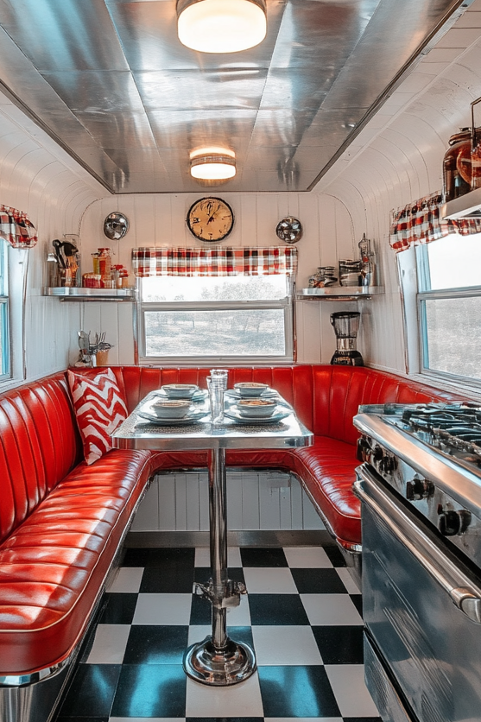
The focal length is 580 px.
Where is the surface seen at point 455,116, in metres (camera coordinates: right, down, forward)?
(1.04, -1.19, 2.77)

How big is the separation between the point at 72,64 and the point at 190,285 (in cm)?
260

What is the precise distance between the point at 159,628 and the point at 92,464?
1.15 meters

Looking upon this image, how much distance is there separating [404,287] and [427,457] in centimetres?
236

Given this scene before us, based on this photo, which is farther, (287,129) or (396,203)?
(396,203)

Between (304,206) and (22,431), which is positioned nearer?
(22,431)

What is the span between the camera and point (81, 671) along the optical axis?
2.53 m

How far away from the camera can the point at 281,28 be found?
197 cm

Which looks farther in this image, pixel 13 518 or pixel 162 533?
pixel 162 533

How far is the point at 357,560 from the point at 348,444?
1315mm

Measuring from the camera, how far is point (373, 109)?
2812mm

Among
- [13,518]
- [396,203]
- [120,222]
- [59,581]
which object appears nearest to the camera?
[59,581]

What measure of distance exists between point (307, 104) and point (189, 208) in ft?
6.78

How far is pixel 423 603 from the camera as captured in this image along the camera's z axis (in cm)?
167

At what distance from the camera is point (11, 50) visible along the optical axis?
6.69 ft

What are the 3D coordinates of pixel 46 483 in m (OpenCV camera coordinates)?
(-1.04, 0.65, 3.12)

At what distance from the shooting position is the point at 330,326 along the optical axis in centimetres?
477

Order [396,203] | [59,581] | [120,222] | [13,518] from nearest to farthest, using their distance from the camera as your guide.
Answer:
[59,581]
[13,518]
[396,203]
[120,222]

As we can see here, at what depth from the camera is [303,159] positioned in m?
3.72

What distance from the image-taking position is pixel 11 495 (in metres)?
2.66

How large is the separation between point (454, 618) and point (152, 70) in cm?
219

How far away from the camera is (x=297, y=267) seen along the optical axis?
471 cm

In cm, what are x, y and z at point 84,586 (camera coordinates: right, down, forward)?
(-55, 79, 209)
